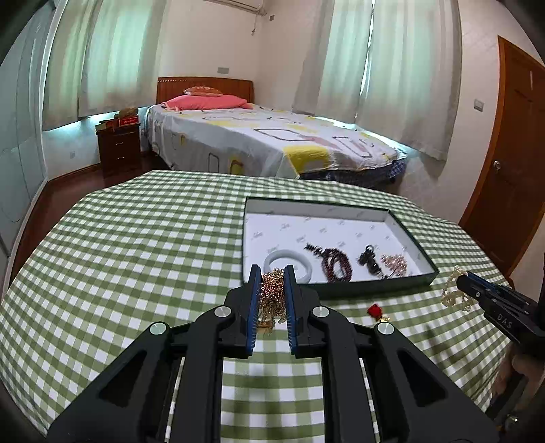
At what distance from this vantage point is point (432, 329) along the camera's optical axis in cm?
21.2

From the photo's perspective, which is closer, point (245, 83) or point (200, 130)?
point (200, 130)

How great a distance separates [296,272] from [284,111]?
7.400 feet

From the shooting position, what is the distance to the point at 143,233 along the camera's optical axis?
0.315 m

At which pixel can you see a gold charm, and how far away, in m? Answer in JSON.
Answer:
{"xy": [376, 312], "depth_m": 0.238}

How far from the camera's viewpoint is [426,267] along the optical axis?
0.997 feet

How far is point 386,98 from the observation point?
1378 mm

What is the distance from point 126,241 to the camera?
29.4 cm

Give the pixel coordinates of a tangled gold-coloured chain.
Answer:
[271, 295]

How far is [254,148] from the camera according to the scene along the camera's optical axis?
0.694m

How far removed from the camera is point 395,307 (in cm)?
25.1

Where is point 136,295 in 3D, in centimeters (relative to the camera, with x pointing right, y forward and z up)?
(-17.5, 21.6, -9.7)

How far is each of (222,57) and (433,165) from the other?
2.702 meters

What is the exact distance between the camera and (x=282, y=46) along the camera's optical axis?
2.003 m

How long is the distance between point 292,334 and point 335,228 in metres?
0.360

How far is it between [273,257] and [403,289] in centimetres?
22.2

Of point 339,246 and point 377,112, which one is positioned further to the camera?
point 377,112

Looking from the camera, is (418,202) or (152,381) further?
(418,202)

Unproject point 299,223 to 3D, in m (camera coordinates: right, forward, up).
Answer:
(0.052, 0.403, -0.007)
